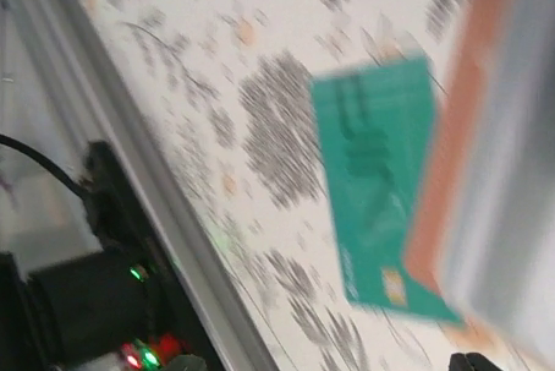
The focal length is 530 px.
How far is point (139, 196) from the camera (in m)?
0.319
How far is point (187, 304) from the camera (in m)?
0.301
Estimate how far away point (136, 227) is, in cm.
31.7
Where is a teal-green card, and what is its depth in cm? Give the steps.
Location: (374, 101)
Edges: (368, 67), (399, 310)
Apparent span = √((399 − 368)² + (310 − 67)²) = 245 px
True span ≈ 8.3 cm
Depth = focal length × true span / apparent span = 530 × 8.3 / 245 = 18.0 cm
